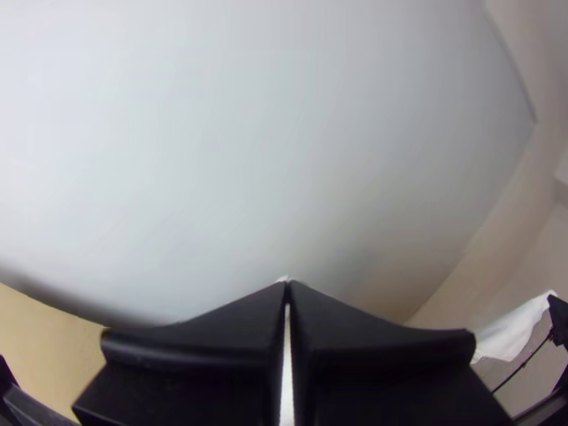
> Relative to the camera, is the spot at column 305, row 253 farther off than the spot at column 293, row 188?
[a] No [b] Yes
[b]
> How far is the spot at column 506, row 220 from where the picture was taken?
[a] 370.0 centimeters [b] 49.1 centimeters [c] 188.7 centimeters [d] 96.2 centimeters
[d]
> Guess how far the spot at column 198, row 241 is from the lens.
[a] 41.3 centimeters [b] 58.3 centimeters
[b]
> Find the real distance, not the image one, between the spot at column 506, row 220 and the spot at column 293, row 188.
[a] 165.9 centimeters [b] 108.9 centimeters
[b]
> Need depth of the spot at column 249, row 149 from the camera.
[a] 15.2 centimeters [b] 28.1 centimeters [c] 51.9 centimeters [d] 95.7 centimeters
[c]
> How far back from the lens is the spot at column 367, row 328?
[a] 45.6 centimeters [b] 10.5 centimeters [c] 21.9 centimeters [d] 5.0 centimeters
[d]
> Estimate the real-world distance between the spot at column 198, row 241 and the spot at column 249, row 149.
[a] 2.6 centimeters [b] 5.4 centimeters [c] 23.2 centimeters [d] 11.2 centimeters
[c]
